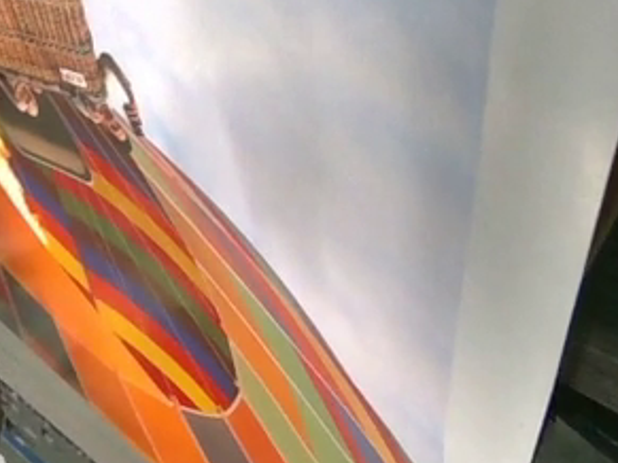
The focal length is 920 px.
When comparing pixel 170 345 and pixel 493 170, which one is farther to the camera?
pixel 170 345

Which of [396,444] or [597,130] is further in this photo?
[396,444]

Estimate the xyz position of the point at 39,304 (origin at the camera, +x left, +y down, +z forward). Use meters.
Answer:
(0.098, 0.027, 0.330)

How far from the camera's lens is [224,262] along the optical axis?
0.661 feet

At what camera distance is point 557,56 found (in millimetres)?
111

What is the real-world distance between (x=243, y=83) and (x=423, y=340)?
0.055 m

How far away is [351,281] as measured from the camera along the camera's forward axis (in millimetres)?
169

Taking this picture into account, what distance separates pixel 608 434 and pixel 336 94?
6.4 cm

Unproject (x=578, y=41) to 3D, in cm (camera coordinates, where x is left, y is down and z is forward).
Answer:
(-3.1, -2.2, 10.7)

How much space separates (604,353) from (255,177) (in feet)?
0.227

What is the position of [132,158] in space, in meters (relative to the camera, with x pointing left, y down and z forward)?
(0.039, -0.016, 0.204)

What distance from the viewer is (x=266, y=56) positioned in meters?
0.150

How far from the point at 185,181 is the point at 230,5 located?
5.2cm

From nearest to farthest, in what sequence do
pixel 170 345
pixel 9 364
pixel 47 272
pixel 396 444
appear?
pixel 396 444 < pixel 170 345 < pixel 47 272 < pixel 9 364

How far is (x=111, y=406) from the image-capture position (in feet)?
1.102

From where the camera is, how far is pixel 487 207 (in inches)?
5.23

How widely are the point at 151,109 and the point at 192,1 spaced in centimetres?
3.5

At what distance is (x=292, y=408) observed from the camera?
0.220 metres

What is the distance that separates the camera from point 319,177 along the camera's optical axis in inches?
6.23

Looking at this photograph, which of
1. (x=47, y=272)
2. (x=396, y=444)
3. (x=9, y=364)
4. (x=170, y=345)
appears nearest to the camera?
(x=396, y=444)

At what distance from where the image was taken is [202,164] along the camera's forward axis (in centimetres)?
18.4

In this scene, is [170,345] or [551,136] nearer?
[551,136]

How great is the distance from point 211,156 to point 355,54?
5.2 cm
